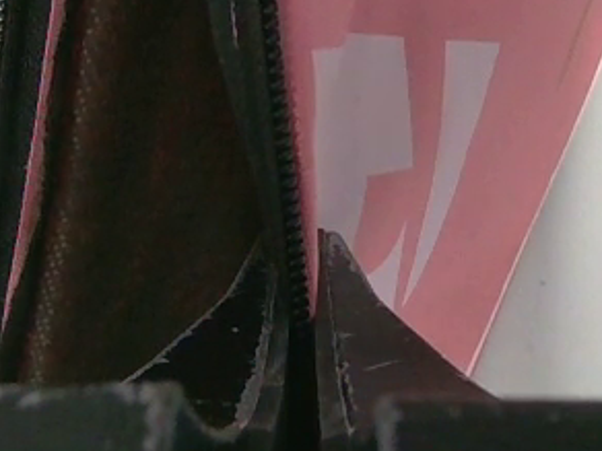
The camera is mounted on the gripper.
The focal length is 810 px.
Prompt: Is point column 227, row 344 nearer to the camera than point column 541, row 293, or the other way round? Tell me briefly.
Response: Should be point column 227, row 344.

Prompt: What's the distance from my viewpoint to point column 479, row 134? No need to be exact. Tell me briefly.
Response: Roughly 27 centimeters from the viewpoint.

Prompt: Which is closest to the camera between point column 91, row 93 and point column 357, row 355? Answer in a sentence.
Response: Point column 357, row 355 is in front.

